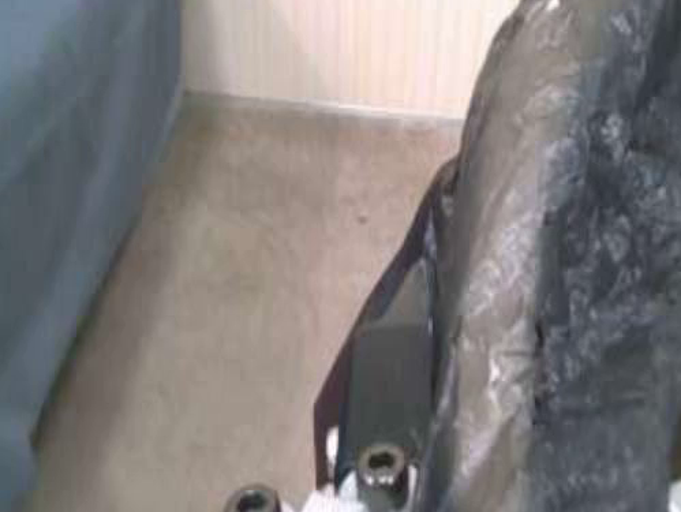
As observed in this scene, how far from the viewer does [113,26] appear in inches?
29.47

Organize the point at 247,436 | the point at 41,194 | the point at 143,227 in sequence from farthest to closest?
the point at 143,227 > the point at 247,436 > the point at 41,194

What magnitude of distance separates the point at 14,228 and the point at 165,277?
0.333 m

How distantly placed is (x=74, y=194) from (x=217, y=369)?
0.753ft

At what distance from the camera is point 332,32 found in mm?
1111

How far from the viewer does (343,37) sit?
3.656 feet

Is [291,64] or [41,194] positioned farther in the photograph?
[291,64]

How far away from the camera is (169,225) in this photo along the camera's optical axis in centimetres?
97.1

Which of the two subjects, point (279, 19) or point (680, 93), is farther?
point (279, 19)

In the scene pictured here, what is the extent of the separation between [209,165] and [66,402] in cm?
38.9

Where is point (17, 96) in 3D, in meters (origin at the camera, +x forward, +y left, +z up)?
(0.589, 0.269, 0.100)

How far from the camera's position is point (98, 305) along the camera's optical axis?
34.11 inches

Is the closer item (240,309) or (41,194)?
(41,194)

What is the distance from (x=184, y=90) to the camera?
3.879ft

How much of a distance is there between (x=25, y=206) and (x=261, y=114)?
614 mm

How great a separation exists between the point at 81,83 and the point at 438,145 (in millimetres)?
620

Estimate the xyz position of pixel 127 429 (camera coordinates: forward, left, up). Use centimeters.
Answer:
(74.7, 23.0, -14.2)

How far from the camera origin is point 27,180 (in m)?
0.590

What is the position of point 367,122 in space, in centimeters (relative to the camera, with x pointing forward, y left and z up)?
(117.2, -5.1, 17.4)

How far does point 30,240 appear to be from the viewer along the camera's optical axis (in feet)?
1.960

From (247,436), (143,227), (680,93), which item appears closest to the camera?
(680,93)

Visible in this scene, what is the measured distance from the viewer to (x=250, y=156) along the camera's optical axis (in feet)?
3.572

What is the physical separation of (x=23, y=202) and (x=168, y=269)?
330 mm
